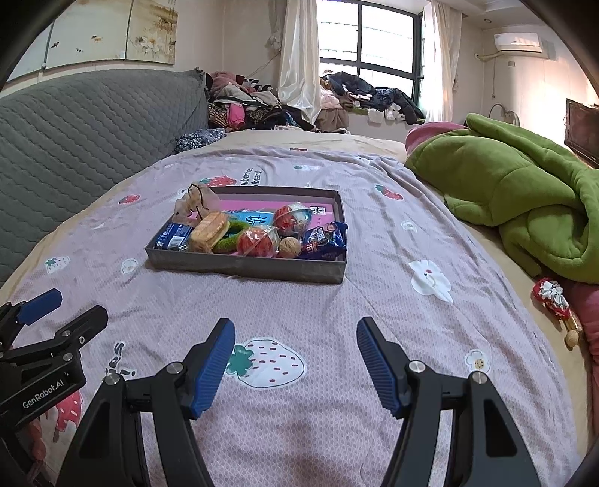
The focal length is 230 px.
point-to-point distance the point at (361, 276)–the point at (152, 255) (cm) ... 31.2
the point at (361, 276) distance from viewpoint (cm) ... 30.4
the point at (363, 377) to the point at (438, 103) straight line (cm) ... 293.9
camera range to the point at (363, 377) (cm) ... 19.0
